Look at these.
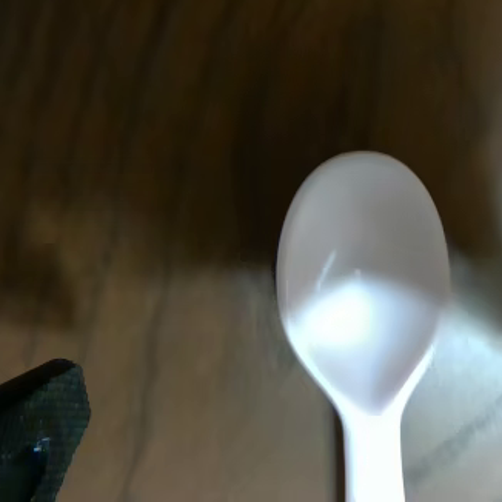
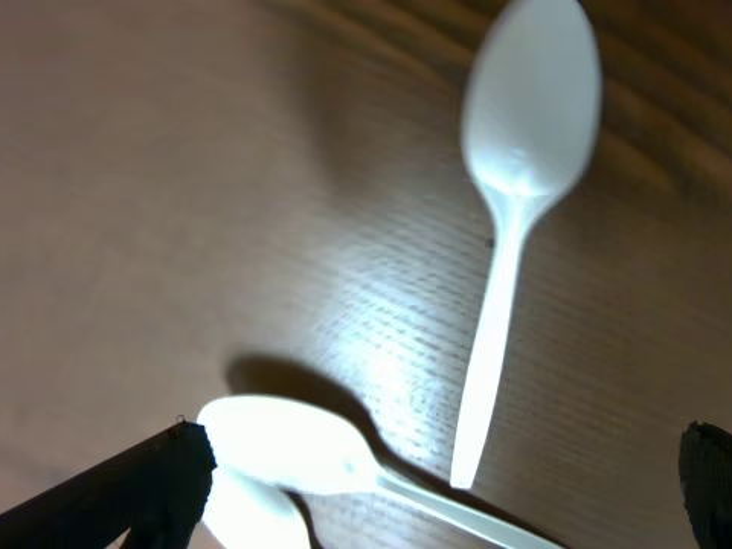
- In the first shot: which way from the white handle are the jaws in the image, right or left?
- Left
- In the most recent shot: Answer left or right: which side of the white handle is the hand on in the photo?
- Left
